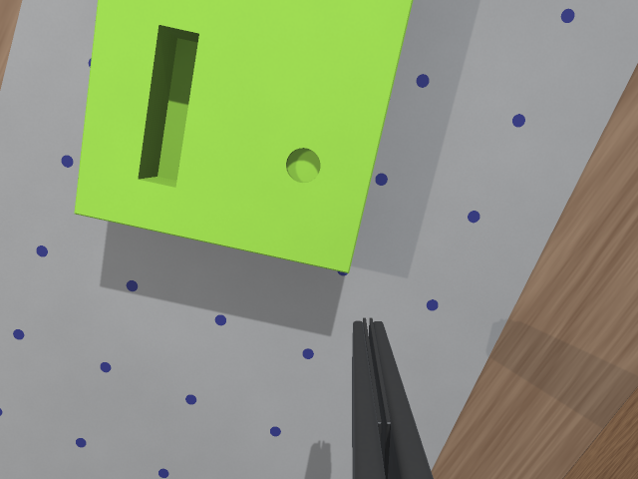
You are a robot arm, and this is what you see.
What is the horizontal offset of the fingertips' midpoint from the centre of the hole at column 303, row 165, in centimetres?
4.9 centimetres.
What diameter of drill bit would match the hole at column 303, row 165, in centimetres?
1.1 centimetres.
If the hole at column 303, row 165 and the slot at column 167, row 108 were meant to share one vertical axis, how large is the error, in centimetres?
4.5 centimetres.
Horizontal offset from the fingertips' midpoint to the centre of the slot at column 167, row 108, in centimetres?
8.7 centimetres.
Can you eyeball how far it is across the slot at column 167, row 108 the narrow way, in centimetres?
1.2 centimetres.
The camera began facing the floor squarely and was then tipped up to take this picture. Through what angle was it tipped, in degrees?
11°.
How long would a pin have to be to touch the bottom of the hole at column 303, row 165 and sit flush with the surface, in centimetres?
0.3 centimetres.
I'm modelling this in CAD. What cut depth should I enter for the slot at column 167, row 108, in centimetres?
1.7 centimetres.
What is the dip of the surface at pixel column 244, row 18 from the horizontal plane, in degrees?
0°.
